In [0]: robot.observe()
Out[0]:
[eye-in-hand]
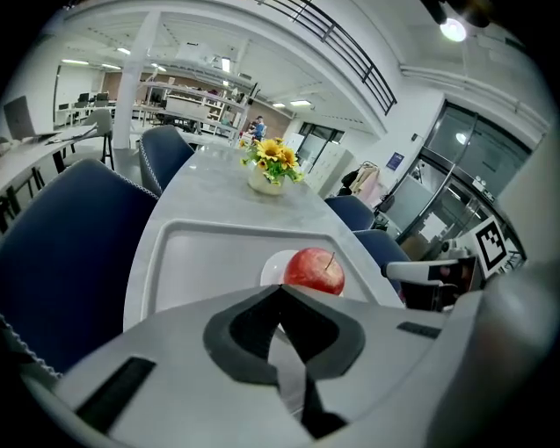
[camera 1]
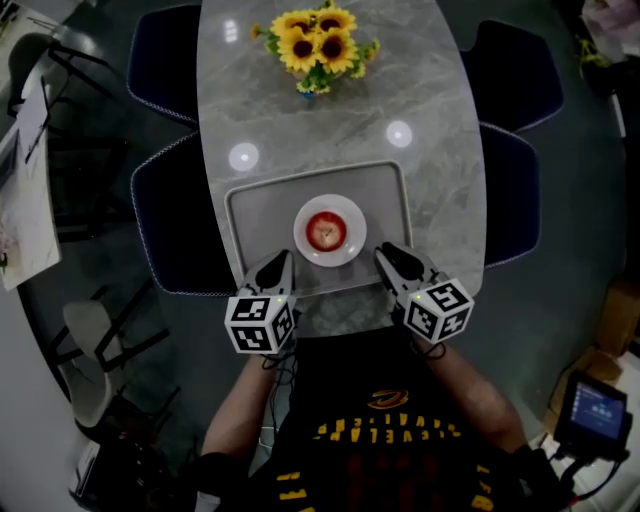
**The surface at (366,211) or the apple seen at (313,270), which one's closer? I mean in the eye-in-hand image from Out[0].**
the apple seen at (313,270)

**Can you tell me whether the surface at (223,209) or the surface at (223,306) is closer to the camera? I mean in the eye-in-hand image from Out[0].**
the surface at (223,306)

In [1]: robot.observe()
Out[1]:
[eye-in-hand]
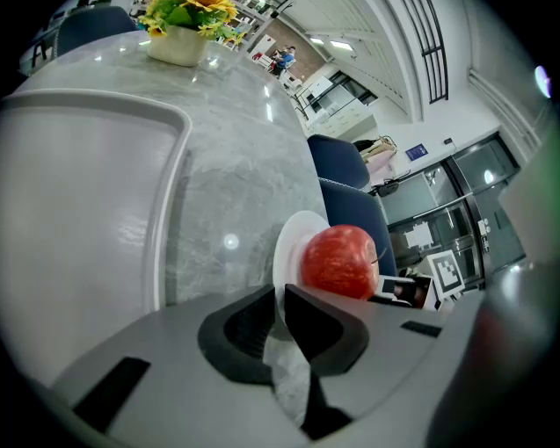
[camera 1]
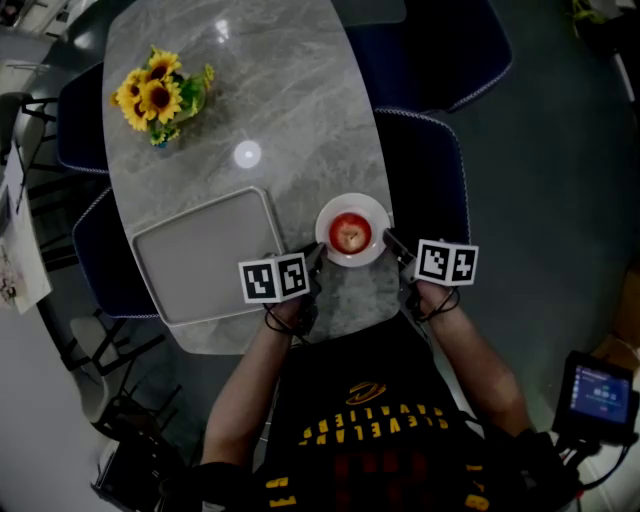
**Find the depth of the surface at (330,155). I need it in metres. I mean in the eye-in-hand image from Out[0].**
approx. 3.626 m

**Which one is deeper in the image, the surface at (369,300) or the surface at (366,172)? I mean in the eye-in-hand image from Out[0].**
the surface at (366,172)

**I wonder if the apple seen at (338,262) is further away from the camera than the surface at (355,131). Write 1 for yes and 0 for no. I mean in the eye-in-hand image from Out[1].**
0

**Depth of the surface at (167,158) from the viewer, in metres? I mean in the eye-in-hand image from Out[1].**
approx. 0.081 m

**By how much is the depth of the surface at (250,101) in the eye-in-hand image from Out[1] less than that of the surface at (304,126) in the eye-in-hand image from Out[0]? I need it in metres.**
5.011 m

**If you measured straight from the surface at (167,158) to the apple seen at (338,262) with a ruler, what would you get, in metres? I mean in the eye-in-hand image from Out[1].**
approx. 0.174 m

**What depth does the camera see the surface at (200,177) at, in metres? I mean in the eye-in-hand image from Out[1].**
approx. 0.113 m

